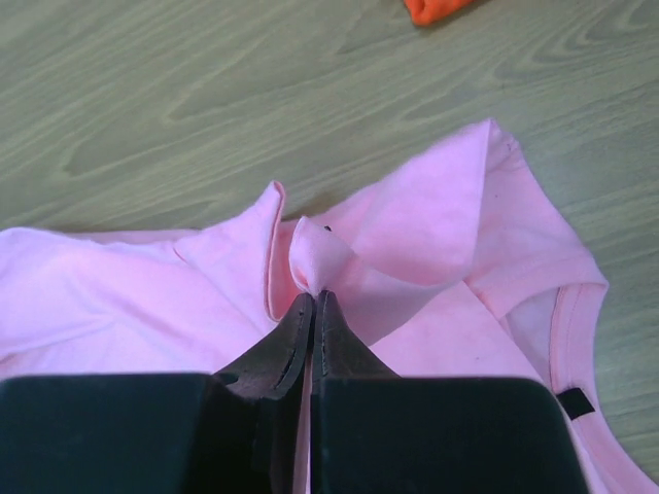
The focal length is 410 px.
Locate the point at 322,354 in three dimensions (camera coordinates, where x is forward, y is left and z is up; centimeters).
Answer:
(8.8, 0.2, -2.3)

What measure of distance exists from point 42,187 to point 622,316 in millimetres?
425

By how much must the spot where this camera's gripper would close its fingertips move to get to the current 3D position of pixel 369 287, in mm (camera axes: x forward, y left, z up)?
(7, -20, 5)

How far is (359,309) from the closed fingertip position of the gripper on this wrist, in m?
0.019

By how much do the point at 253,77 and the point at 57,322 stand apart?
247mm

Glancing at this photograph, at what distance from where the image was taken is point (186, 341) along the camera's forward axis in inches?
11.65

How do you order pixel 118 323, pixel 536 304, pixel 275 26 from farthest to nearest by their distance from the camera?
1. pixel 118 323
2. pixel 275 26
3. pixel 536 304

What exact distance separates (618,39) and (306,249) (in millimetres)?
219

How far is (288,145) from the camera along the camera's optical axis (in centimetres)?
27.5

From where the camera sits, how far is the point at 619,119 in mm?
222

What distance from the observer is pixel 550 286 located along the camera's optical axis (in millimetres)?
229

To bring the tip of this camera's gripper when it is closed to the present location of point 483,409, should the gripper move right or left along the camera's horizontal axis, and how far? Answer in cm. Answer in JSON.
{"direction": "right", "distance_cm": 1.7}

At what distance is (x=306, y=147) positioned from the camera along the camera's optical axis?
0.271 metres

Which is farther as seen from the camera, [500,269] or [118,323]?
[118,323]

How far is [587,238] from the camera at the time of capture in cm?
22.6

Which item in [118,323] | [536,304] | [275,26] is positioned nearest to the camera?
[536,304]

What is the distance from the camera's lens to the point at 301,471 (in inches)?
2.93

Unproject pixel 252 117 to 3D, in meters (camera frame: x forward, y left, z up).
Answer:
(0.282, 0.055, 0.092)

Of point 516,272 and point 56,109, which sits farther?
point 56,109

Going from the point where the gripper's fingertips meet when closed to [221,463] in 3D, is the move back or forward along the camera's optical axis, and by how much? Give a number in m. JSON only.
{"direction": "back", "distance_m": 0.112}

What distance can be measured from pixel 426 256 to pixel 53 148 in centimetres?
31.2

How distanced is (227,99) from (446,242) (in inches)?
7.14

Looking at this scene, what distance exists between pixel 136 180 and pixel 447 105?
231 mm

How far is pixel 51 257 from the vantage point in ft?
1.042

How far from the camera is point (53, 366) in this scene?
331 millimetres

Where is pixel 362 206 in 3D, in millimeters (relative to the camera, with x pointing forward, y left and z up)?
(259, -20, 28)
